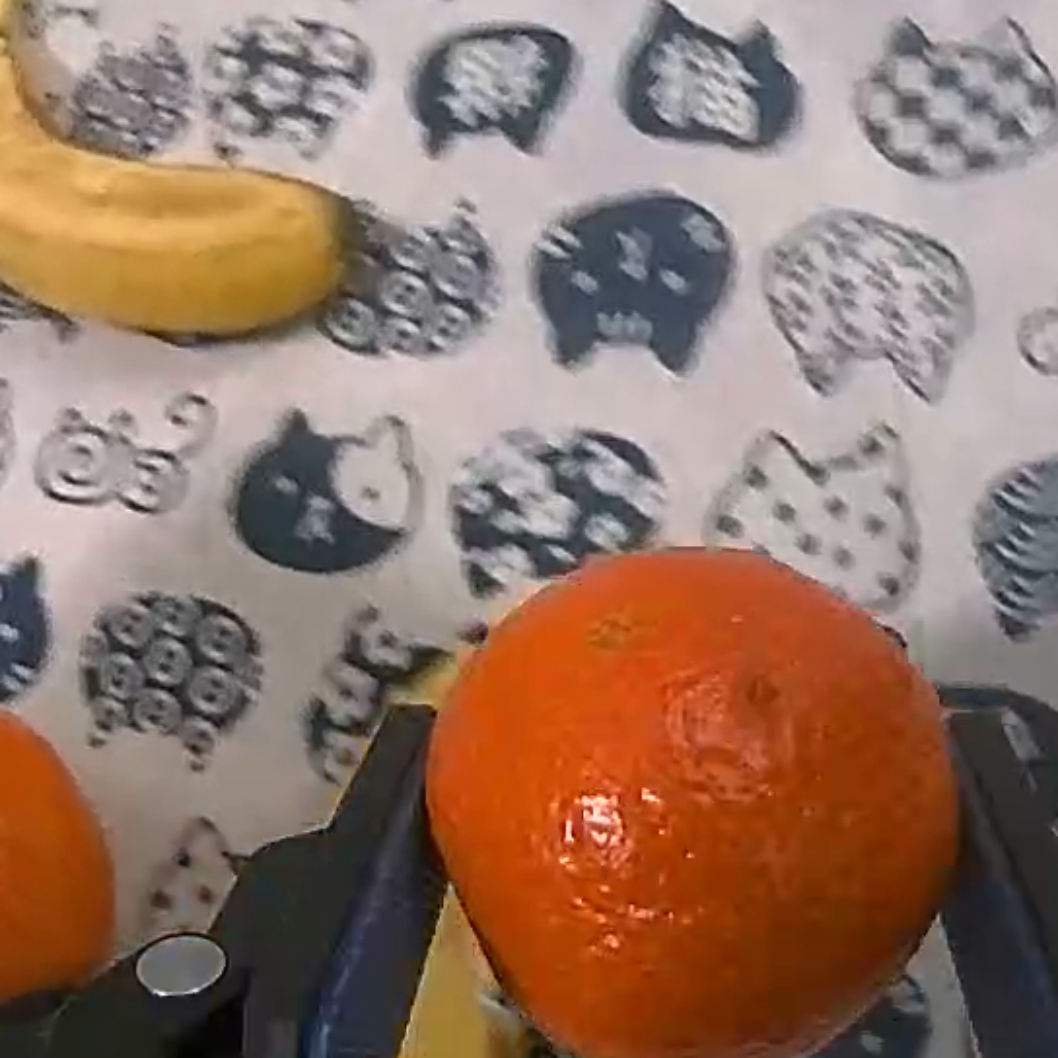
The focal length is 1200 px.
For a vector drawn from the orange located at column 689, row 778 to the banana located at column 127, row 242 in image coordinates, does its horizontal component point right or left?
Answer:
left
If I put my fingers on the left side of the orange located at column 689, row 778, from the camera's view, are they between the orange located at column 689, row 778 and the banana?
Answer:
yes
In a depth map where nearer surfaces are rendered brighter, which of the banana or the orange located at column 689, row 778 would appear darker?
Answer:
the banana
If the photo were a map with north at the top, would the orange located at column 689, row 778 be south of the banana?
Answer:
yes
